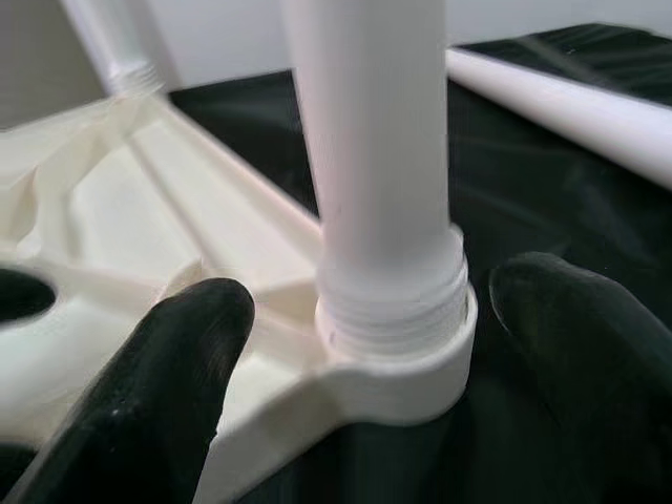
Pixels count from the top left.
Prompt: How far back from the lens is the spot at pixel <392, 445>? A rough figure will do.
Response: 15 centimeters from the camera.

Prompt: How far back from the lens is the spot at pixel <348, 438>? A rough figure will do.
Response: 15 centimeters from the camera.

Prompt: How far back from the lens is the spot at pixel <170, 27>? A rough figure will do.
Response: 49 centimeters from the camera.

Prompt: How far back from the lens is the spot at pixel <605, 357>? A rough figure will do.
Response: 7 centimeters from the camera.

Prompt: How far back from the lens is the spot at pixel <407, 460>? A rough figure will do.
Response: 15 centimeters from the camera.

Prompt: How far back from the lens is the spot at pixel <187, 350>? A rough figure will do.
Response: 7 centimeters from the camera.

